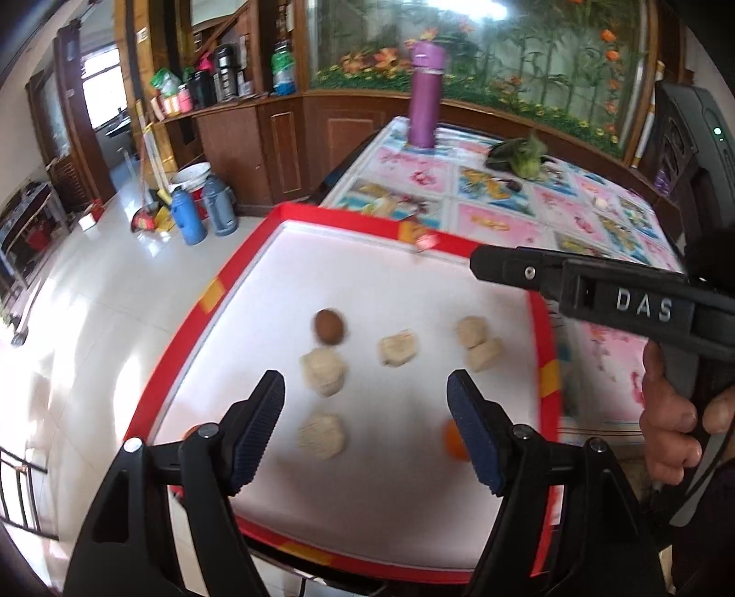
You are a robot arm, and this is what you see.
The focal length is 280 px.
Relative to the camera, the surface at <265, 488> sits at a depth of 13.3 centimeters.
The surface at <300, 410> appears at a camera distance of 16.7 centimeters.
The distance from the camera to the surface at <497, 442> is 6.6 centimeters.
The distance from the camera to the surface at <344, 125> is 121.1 centimeters.
The surface at <273, 361> appears at a camera distance of 18.8 centimeters.
